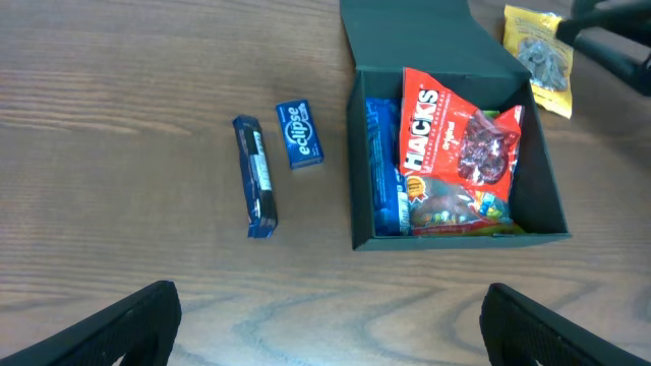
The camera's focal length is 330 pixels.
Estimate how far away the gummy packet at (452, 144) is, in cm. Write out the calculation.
Physical size ~ 8.9 cm
Edges: (444, 181), (464, 99)
Size in pixels = sqrt((464 - 444)**2 + (181 - 99)**2) = 84 px
Depth = focal length * physical size / size in pixels = 330 * 8.9 / 84 = 35.0 cm
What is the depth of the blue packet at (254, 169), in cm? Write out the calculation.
Physical size ~ 13.9 cm
Edges: (247, 116), (264, 237)
Size in pixels = sqrt((264 - 247)**2 + (237 - 116)**2) = 122 px
Depth = focal length * physical size / size in pixels = 330 * 13.9 / 122 = 37.6 cm
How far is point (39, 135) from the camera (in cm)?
36.9
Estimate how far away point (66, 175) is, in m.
0.359
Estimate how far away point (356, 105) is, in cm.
36.3
